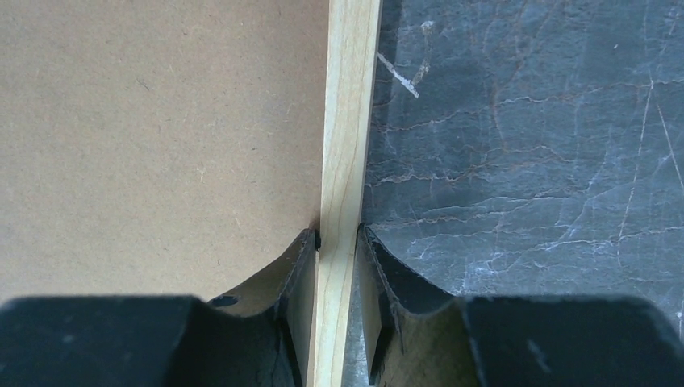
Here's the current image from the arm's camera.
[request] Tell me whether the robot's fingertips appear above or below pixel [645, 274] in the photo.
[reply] In the photo, the robot's fingertips are above pixel [645, 274].
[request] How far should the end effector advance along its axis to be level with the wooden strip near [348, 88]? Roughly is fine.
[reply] 1 inch ahead.
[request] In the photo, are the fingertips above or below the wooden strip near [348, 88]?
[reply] The fingertips appear below the wooden strip near [348, 88] in the photo.
